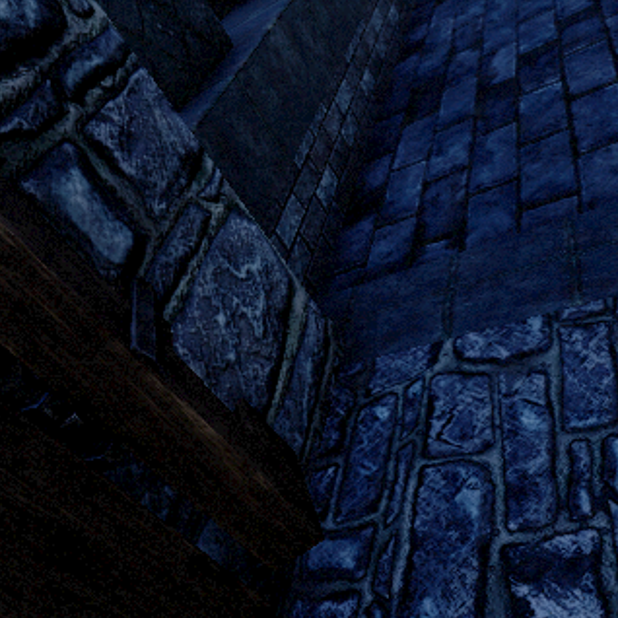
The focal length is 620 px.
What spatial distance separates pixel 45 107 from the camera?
1.77 meters

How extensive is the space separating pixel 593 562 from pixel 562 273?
1.22 metres

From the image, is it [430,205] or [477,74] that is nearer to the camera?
[430,205]

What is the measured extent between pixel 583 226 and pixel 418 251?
0.88 m

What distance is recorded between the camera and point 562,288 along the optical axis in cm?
233

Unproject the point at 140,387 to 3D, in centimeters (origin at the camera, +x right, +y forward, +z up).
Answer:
(-39, 152, -20)

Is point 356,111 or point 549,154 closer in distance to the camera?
point 549,154

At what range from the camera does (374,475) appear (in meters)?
2.16

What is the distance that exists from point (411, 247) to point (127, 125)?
1680 mm

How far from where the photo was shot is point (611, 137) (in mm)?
2999

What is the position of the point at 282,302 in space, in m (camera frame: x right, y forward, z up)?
(-0.09, 2.47, 0.02)

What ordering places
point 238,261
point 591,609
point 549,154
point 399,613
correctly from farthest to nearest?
point 549,154 → point 238,261 → point 399,613 → point 591,609

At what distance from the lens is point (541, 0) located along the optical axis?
4.85 meters

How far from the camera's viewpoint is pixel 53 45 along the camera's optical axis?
186 centimetres

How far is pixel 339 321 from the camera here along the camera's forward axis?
3.01 m

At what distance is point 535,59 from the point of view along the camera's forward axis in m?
4.19

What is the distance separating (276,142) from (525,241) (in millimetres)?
1475

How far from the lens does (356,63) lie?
4.83m

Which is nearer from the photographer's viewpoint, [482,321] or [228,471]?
[228,471]

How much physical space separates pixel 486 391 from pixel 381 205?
6.11ft

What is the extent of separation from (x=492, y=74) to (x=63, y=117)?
338 cm

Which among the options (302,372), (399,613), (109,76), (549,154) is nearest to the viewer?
(399,613)

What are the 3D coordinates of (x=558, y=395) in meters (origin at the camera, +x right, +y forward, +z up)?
(0.83, 1.97, -0.29)
